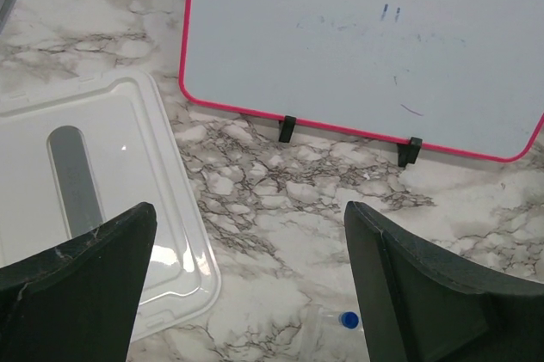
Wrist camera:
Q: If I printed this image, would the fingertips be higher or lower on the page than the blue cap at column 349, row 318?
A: Higher.
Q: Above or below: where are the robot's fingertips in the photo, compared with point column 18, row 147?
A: Below.
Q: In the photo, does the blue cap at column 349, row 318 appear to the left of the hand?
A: No.
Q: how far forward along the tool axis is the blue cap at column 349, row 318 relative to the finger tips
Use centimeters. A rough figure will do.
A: 2
